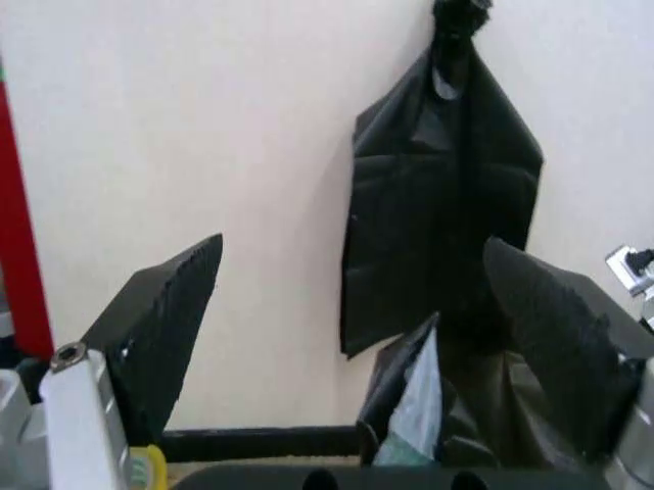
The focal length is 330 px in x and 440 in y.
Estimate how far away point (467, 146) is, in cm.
48.4
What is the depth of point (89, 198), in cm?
48.5
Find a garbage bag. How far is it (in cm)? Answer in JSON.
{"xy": [448, 160], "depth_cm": 48.9}
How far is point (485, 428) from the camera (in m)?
0.359
